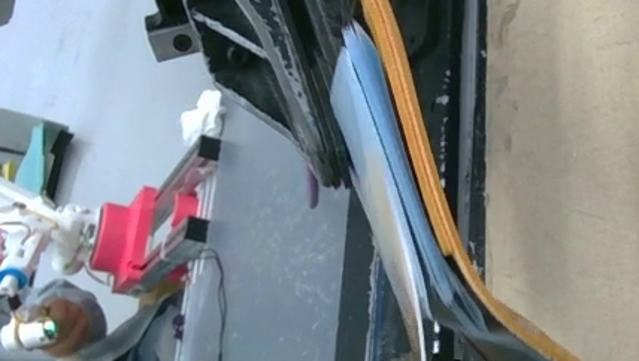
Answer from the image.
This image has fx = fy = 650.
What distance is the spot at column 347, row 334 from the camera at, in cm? Approximately 40.9 centimetres
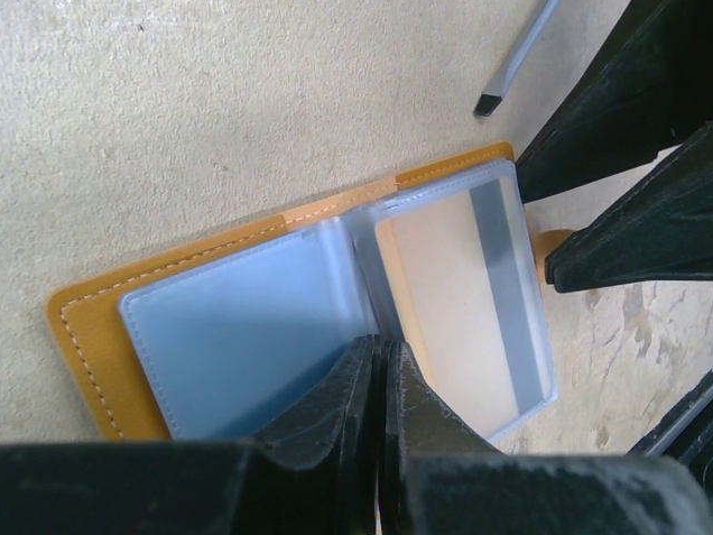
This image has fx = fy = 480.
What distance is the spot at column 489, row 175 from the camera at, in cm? Approximately 15.4 centimetres
